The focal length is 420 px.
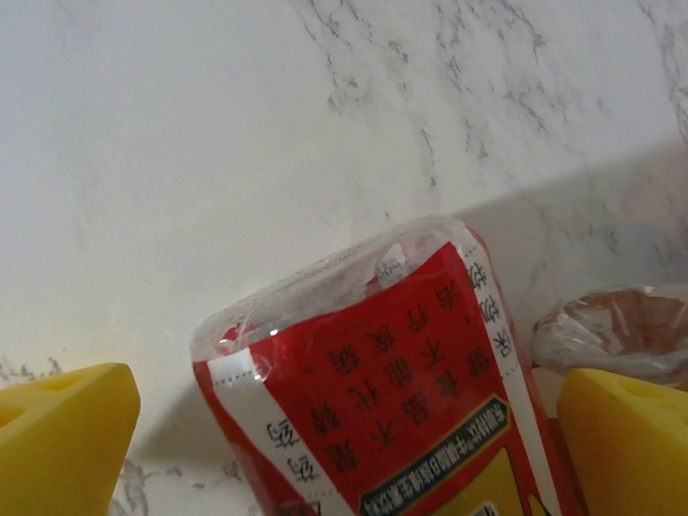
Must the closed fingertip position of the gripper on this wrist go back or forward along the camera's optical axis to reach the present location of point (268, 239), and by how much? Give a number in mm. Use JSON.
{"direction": "forward", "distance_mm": 19}

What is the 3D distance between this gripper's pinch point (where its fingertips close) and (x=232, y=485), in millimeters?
40

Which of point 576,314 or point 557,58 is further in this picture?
point 557,58

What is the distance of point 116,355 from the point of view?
9.8cm

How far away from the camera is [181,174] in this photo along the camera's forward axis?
108mm

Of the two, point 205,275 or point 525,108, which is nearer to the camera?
point 205,275

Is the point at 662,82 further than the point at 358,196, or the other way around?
the point at 662,82

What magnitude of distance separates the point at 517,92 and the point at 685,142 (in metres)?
0.09

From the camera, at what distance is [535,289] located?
14.4cm

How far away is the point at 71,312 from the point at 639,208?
197 mm

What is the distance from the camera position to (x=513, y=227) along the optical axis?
0.14 meters

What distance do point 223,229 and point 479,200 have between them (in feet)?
0.27

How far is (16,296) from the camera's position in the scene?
0.09 meters

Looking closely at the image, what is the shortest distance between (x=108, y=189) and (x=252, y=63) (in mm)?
52

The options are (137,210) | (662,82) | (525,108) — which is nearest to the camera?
(137,210)

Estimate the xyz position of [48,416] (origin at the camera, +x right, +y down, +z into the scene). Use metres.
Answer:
(-0.050, 0.027, 0.070)

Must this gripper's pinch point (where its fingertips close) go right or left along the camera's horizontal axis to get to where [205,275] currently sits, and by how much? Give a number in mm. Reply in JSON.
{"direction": "left", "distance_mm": 36}

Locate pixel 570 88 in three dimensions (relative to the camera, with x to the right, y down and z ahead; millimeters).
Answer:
(88, -64, 160)

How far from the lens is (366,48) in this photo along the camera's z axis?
0.431 ft

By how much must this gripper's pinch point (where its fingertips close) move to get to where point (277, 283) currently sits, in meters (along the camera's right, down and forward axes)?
(-0.018, -0.022, 0.017)

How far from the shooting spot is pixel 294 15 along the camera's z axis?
12.4 cm

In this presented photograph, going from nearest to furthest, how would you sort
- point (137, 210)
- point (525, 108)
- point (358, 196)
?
point (137, 210)
point (358, 196)
point (525, 108)

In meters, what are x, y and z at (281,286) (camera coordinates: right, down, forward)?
(-0.016, 0.008, 0.107)

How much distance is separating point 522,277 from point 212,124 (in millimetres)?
109

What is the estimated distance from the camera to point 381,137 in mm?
130

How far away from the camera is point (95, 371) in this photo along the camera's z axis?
8.6cm
